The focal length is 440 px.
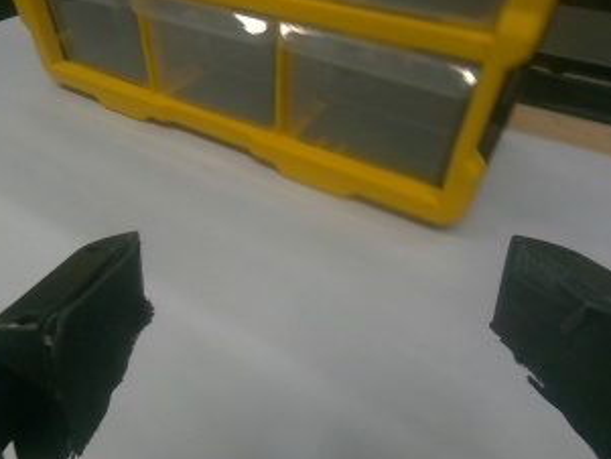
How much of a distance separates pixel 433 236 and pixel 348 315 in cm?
8.6

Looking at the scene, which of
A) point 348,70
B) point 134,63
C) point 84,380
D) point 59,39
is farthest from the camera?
point 59,39

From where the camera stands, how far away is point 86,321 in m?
0.069

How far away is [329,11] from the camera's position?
9.54 inches

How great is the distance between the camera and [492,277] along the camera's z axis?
0.876 ft

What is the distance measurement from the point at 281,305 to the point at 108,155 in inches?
7.72

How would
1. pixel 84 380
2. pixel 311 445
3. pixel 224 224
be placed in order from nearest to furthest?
pixel 84 380 → pixel 311 445 → pixel 224 224

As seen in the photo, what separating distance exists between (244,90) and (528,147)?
0.229m

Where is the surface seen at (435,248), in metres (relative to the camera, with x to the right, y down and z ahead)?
(0.080, 0.012, 0.281)

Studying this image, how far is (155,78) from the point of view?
348 millimetres

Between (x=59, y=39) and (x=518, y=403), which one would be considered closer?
(x=518, y=403)

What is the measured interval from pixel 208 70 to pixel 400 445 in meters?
0.269

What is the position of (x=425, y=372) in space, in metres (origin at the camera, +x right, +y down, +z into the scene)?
(0.058, 0.070, 0.220)

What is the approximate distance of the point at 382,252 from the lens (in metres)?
0.277

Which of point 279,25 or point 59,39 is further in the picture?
point 59,39

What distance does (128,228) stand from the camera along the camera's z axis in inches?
10.99

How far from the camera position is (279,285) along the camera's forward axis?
254 millimetres

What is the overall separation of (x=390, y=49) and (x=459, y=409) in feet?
0.601

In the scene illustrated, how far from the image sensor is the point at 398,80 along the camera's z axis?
0.787 ft

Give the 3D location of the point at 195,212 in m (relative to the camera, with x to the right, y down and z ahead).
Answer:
(-0.074, -0.012, 0.294)

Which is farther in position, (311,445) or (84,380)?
(311,445)

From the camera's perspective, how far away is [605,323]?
70 millimetres

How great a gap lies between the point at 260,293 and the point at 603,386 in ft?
0.630
